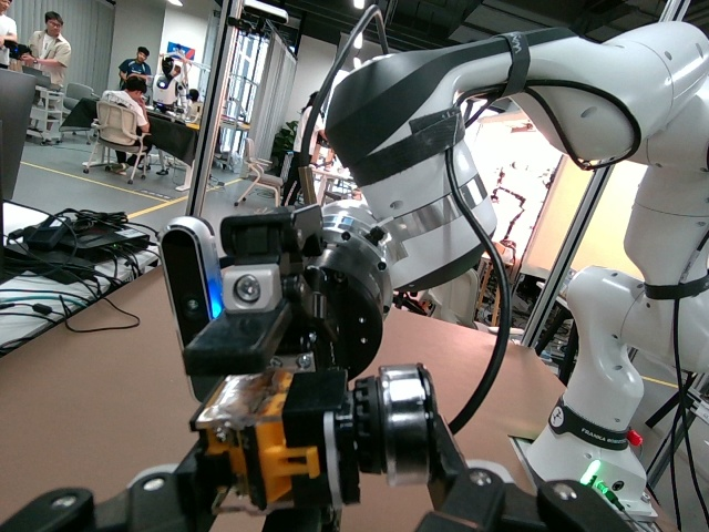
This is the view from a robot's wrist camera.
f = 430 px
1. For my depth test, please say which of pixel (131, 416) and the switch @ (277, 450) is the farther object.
Pixel (131, 416)
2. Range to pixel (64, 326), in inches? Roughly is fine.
33 in
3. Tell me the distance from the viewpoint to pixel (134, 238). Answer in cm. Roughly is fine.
121 cm
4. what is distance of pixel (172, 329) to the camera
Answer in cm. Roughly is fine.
93 cm
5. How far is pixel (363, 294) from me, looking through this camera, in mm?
253 mm
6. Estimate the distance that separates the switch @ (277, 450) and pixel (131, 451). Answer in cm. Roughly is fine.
59 cm
